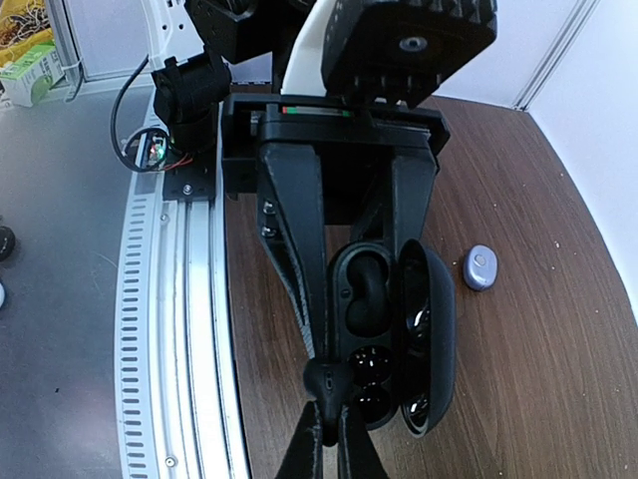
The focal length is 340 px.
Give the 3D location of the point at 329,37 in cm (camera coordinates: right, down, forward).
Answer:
(0.2, -5.7, 8.5)

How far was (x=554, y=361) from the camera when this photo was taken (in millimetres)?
379

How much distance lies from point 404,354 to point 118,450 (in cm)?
32.0

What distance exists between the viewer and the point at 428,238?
441mm

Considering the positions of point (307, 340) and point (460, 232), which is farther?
point (460, 232)

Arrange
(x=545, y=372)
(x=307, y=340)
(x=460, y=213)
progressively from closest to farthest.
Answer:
(x=307, y=340) < (x=545, y=372) < (x=460, y=213)

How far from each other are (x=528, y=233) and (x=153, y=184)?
1.877ft

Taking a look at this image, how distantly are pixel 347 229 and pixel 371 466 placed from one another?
1.208ft

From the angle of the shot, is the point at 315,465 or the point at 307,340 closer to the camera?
the point at 315,465

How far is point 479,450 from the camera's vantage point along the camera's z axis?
308mm

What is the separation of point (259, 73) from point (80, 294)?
1.532 ft

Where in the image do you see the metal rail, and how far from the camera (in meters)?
[170, 300], 0.337 meters

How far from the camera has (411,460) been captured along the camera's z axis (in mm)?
296

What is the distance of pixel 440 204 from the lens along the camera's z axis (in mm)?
477

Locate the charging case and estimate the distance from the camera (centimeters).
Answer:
(384, 330), 10.8 centimeters

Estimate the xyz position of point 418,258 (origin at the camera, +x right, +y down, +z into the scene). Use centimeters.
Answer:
(3.0, 0.7, 10.4)

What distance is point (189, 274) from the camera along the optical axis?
0.356 m

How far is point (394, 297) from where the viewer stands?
11.1cm

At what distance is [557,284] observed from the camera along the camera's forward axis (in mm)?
447
